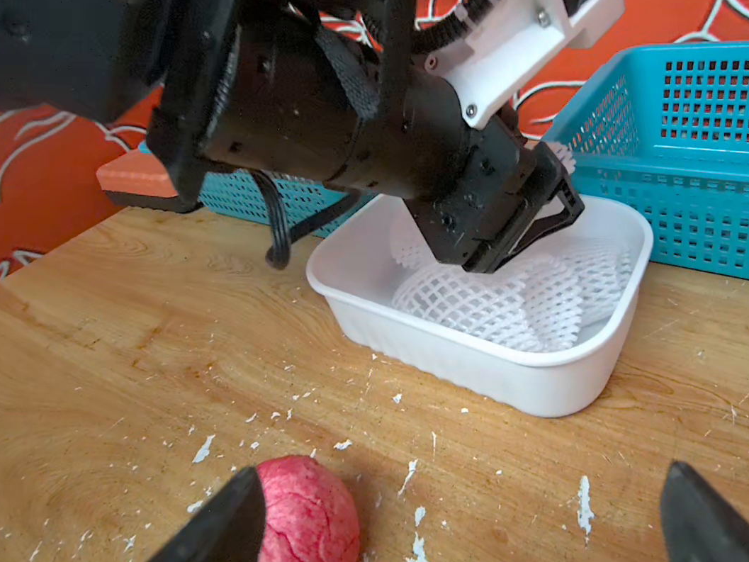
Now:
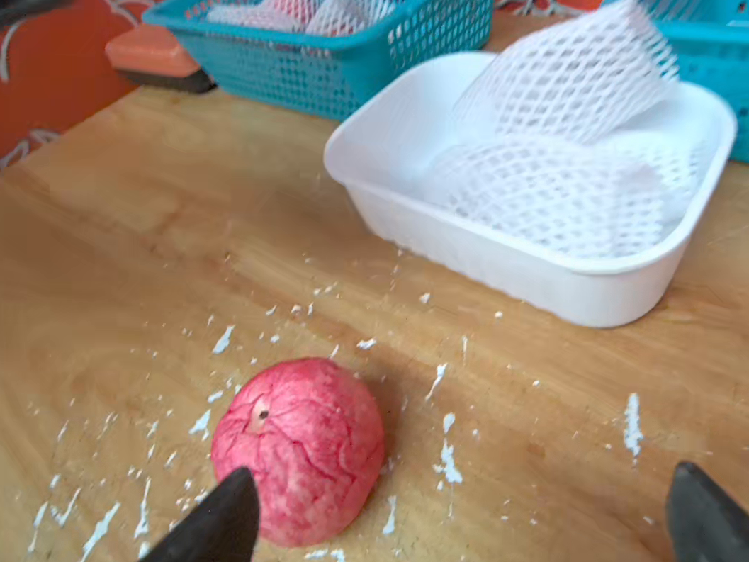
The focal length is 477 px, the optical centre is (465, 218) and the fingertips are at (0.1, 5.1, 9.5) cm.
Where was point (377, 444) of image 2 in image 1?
[353, 537]
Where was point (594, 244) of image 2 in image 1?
[542, 340]
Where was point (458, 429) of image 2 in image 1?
[428, 521]
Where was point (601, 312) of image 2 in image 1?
[554, 403]
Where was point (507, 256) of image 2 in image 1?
[468, 355]
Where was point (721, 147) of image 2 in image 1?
[643, 252]
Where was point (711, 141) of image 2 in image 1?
[635, 248]
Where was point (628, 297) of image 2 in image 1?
[577, 387]
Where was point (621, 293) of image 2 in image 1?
[569, 383]
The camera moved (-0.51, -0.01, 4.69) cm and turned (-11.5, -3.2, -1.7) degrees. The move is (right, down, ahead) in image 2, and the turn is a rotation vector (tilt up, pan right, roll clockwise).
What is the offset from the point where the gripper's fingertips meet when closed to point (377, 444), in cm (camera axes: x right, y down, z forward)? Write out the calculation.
In image 1: (353, 537)
Lens distortion: small, but non-square pixels can throw off triangulation
Depth by eye: about 22.0 cm
Right of the camera: about -4.1 cm
Down from the camera: about 9.7 cm
From the fingertips = (right, down, depth) - fingertips = (-4.1, 9.7, 22.0) - (0.1, 5.1, 9.5) = (-4.2, 4.6, 12.5) cm
If I closed now, would that point be between the fingertips? no
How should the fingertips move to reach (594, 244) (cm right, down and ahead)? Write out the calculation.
In image 1: (542, 340)
Lens distortion: small
Without the rotation = (542, 340) rotated by (11.5, 3.2, 1.7) degrees = (565, 245)
Parallax in x = 565 - 594 = -29 px
Pixels from centre = 565 - 465 = 100 px
Depth = (focal length * move right - pixels from centre * move ahead) / parallax = (477 * (-0.51) - 100 * 4.69) / (-29) = (-243.27 - 469) / (-29) = -712.27 / (-29) = 24.6 cm
Right of the camera: about 6.6 cm
Down from the camera: about 1.2 cm
From the fingertips = (right, down, depth) - fingertips = (6.6, 1.2, 24.6) - (0.1, 5.1, 9.5) = (6.5, -3.9, 15.1) cm
If I closed now, would that point be between the fingertips? no
